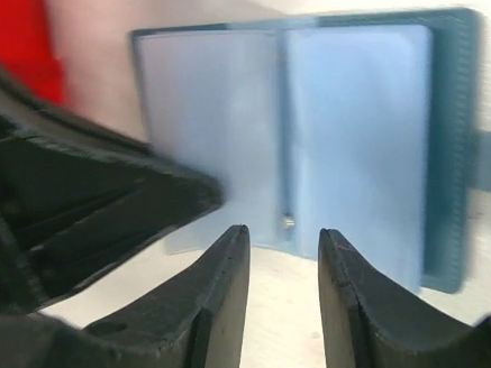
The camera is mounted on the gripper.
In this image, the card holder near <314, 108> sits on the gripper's right.
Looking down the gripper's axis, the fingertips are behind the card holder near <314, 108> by 0.064 m.
